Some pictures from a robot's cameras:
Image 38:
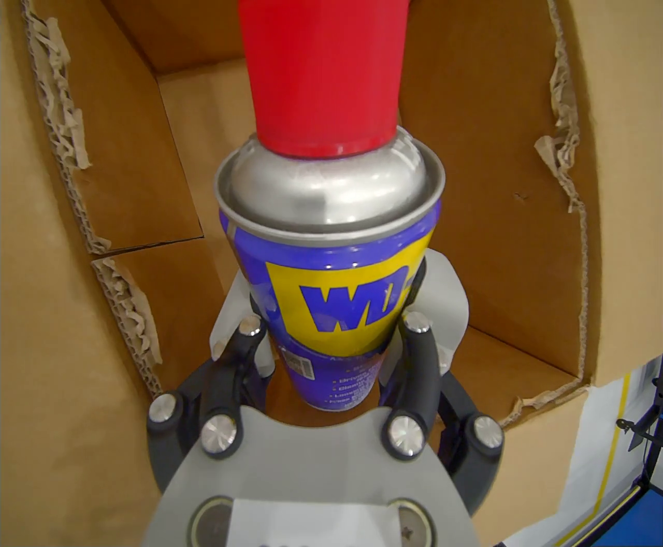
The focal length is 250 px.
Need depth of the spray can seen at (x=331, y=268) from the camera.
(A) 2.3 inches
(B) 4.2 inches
A
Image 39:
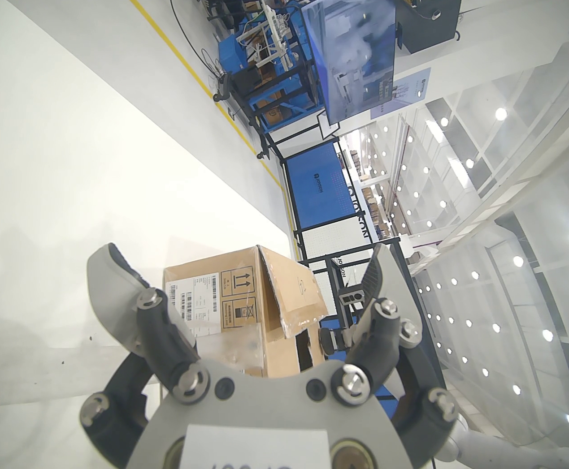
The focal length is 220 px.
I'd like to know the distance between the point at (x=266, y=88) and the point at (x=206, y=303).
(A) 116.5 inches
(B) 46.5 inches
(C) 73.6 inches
A
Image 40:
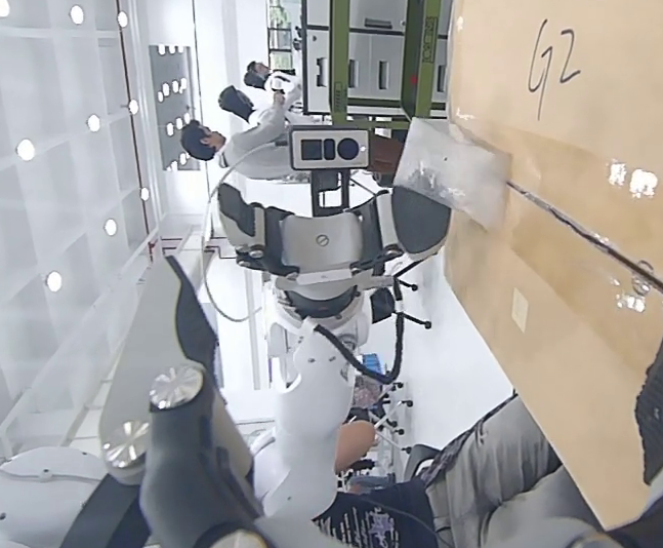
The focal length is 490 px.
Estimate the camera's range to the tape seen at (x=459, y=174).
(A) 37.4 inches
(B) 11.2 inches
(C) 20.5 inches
B
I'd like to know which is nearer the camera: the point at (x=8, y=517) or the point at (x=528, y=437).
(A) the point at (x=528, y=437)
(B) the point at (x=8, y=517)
B
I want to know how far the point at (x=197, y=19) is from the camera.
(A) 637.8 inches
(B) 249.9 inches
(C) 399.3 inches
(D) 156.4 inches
B
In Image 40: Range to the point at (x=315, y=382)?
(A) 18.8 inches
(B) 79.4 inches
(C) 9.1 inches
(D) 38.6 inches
A
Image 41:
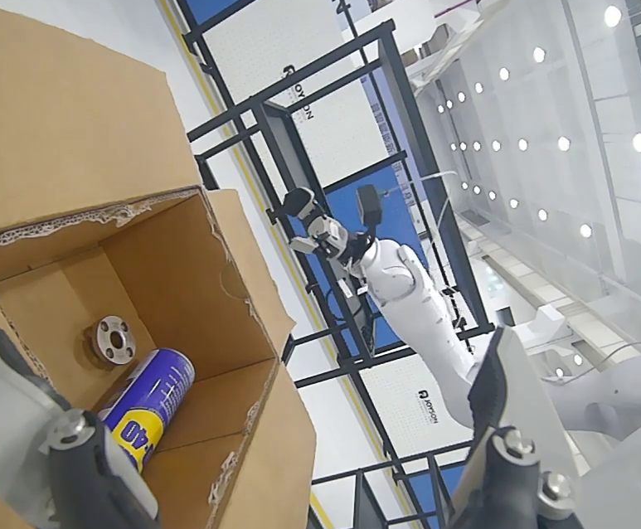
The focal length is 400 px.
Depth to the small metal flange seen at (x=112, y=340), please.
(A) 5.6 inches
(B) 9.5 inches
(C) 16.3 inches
C
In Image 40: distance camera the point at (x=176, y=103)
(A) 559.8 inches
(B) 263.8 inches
B
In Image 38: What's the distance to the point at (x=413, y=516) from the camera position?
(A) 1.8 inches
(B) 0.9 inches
A
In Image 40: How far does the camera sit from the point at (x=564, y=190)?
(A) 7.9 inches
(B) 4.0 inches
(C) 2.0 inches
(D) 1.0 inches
A
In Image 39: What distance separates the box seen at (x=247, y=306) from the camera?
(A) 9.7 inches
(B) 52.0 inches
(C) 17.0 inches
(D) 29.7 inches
A
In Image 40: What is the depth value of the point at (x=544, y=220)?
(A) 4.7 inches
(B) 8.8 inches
B
